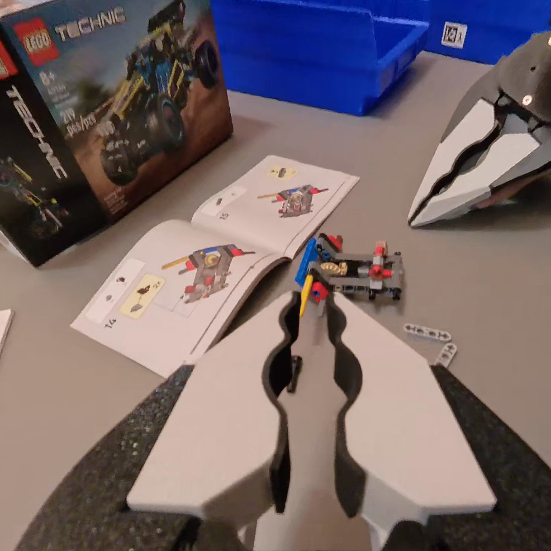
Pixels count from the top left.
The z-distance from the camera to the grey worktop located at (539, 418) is 18.2 centimetres.
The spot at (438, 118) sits 46.0 centimetres from the camera.
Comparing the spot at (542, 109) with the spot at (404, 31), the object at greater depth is the spot at (404, 31).
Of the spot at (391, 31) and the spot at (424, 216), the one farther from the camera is the spot at (391, 31).
